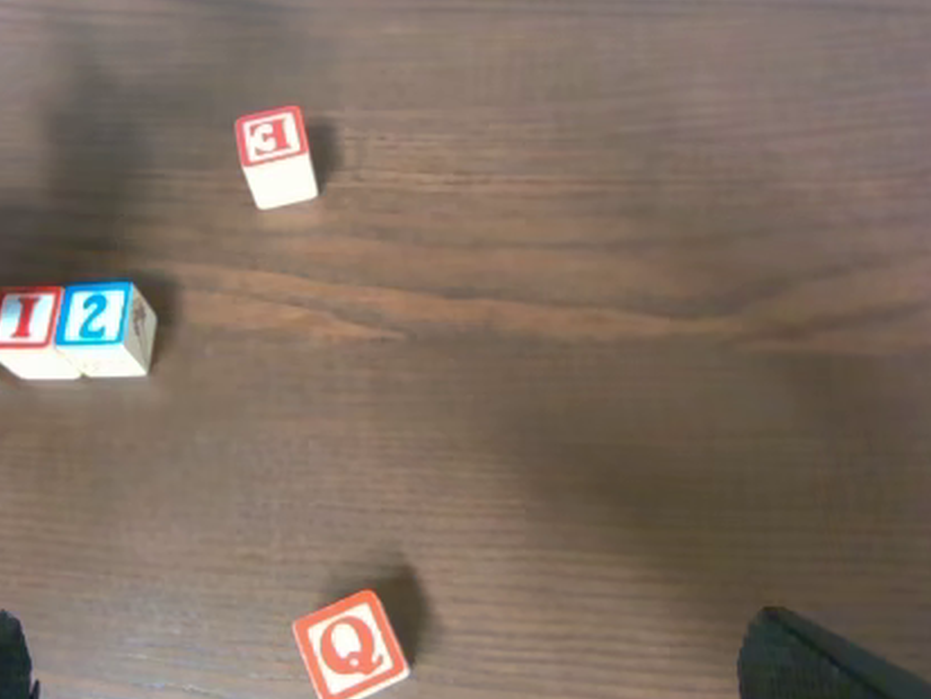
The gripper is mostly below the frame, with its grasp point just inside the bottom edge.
What's the distance to the pale block near (28, 305) from the camera position (cm)? Digits only.
30.4
The gripper tips — how far from the cube near (107, 316) (cm)? Digits only.
24.1
what's the side-to-side gap from the fingers to the pale block near (28, 305)
(in cm)
left: 14.6
